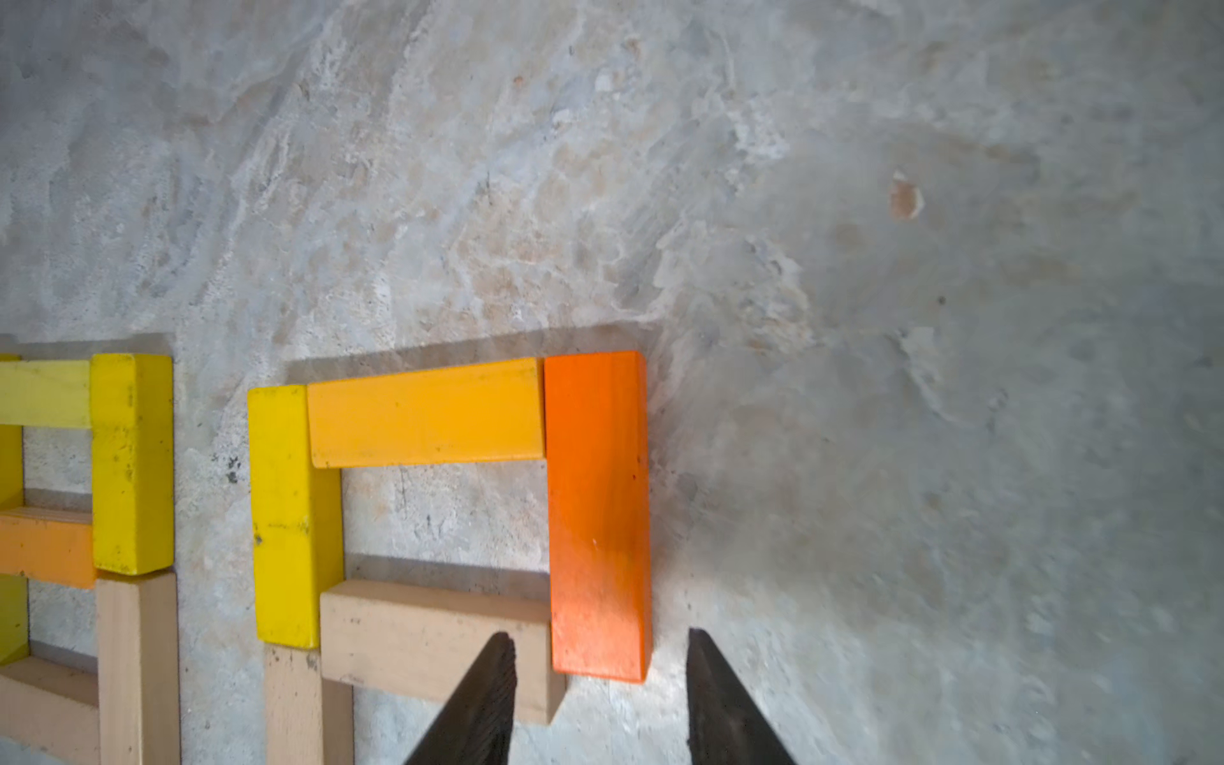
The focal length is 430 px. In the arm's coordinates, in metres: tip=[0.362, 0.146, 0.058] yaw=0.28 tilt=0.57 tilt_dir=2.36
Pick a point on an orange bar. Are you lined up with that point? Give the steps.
Orange bar: pixel (593, 386)
Going straight down, the gripper lands at: (627, 596)
Error right in the picture ≈ -0.010 m
Error up in the picture ≈ 0.056 m
Picture right, in the arm's axes = (cos(yaw), sin(yaw)) = (cos(0.28), sin(0.28)) = (0.961, 0.276)
Picture up, in the arm's axes = (-sin(yaw), cos(yaw)) = (-0.276, 0.961)
Move = error right · picture right + error up · picture up = -0.010 · (0.961, 0.276) + 0.056 · (-0.276, 0.961) = (-0.025, 0.051) m
Target = tip + move = (0.362, 0.146) + (-0.025, 0.051) = (0.337, 0.197) m
Length of the move = √((-0.025)² + 0.051²) = 0.057 m
Lined up (within 0.02 m)? 0.057 ≥ 0.02, so no
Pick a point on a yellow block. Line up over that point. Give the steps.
Yellow block: pixel (295, 492)
Going straight down, the gripper lands at: (627, 596)
Error right in the picture ≈ -0.125 m
Error up in the picture ≈ 0.021 m
Picture right, in the arm's axes = (cos(yaw), sin(yaw)) = (cos(0.28), sin(0.28)) = (0.961, 0.276)
Picture up, in the arm's axes = (-sin(yaw), cos(yaw)) = (-0.276, 0.961)
Move = error right · picture right + error up · picture up = -0.125 · (0.961, 0.276) + 0.021 · (-0.276, 0.961) = (-0.126, -0.014) m
Target = tip + move = (0.362, 0.146) + (-0.126, -0.014) = (0.236, 0.132) m
Length of the move = √((-0.126)² + (-0.014)²) = 0.127 m
Lined up to begin with (within 0.02 m)? 0.127 ≥ 0.02, so no
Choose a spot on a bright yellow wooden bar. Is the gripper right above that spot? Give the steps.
Bright yellow wooden bar: pixel (129, 378)
Going straight down, the gripper lands at: (627, 596)
Error right in the picture ≈ -0.223 m
Error up in the picture ≈ 0.062 m
Picture right, in the arm's axes = (cos(yaw), sin(yaw)) = (cos(0.28), sin(0.28)) = (0.961, 0.276)
Picture up, in the arm's axes = (-sin(yaw), cos(yaw)) = (-0.276, 0.961)
Move = error right · picture right + error up · picture up = -0.223 · (0.961, 0.276) + 0.062 · (-0.276, 0.961) = (-0.231, -0.002) m
Target = tip + move = (0.362, 0.146) + (-0.231, -0.002) = (0.131, 0.144) m
Length of the move = √((-0.231)² + (-0.002)²) = 0.231 m
Lined up (within 0.02 m)? 0.231 ≥ 0.02, so no
